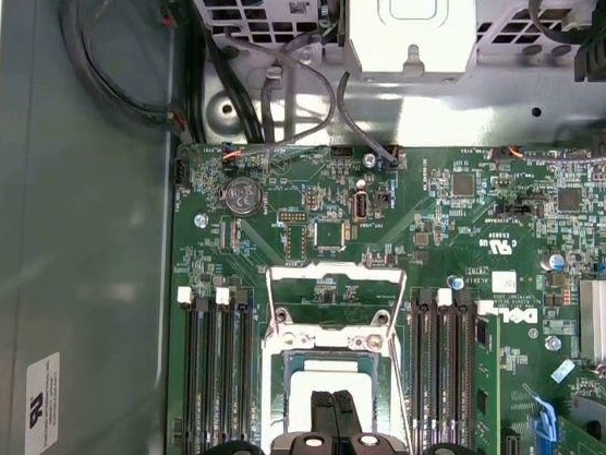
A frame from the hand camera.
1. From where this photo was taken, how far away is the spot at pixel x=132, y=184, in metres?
0.198 metres
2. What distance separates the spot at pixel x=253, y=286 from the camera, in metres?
0.241 metres
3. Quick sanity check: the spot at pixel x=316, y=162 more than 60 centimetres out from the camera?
No
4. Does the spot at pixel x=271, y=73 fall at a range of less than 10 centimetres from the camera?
No
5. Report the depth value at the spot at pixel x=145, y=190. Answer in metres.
0.214 metres
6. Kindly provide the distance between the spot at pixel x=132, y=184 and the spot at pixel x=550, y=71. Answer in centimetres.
24.5 centimetres
